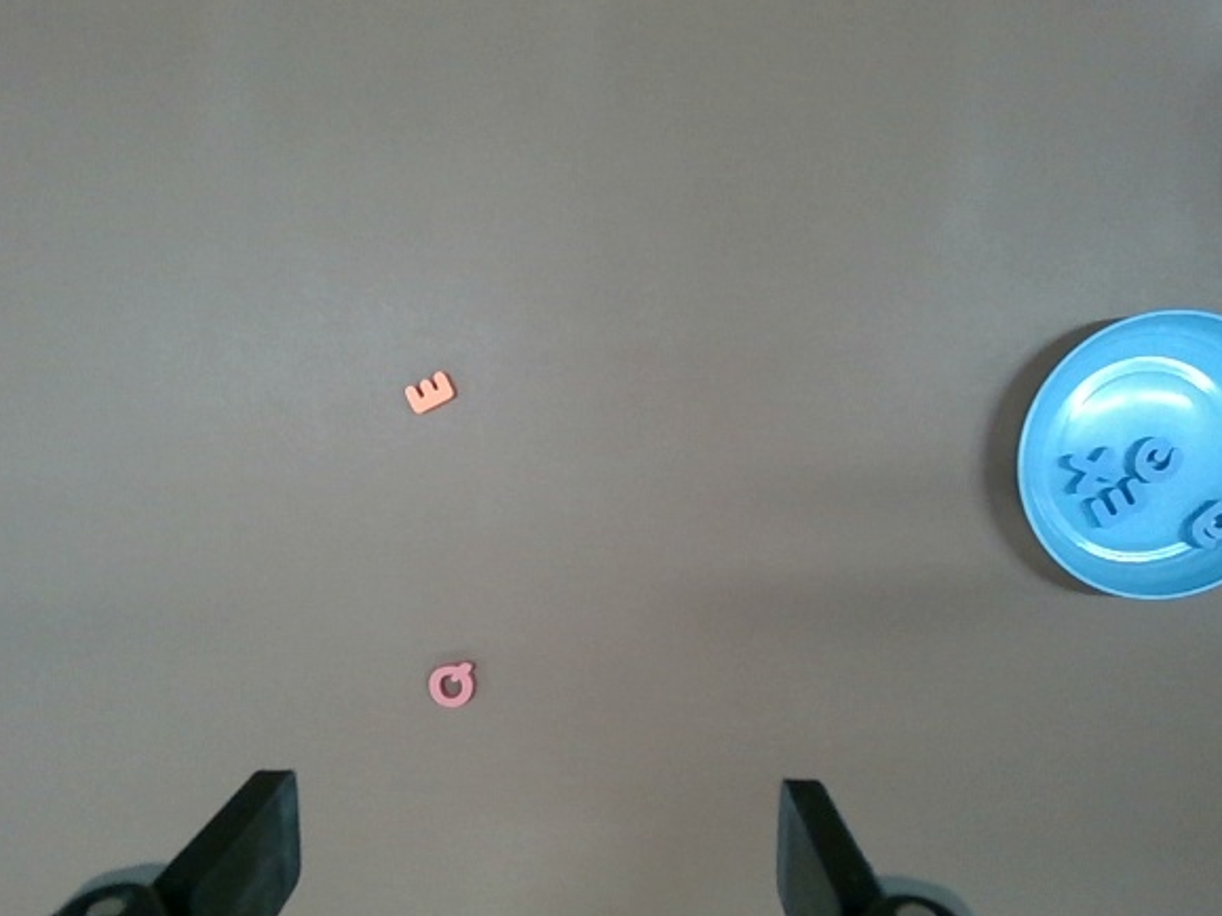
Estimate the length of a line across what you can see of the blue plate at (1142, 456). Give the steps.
Real span ≈ 19.4 cm
Opposite edges: (1137, 315), (1137, 598)
Span in pixels = 598 - 315 = 283 px
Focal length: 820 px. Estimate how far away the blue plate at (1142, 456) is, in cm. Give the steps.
Distance = focal length * real span / span in pixels = 820 * 19.4 / 283 = 56.2 cm
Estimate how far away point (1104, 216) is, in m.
0.557
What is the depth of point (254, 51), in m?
0.567
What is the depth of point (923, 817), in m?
0.617
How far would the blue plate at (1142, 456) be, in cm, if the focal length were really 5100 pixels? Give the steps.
Distance = focal length * real span / span in pixels = 5100 * 19.4 / 283 = 349.6 cm
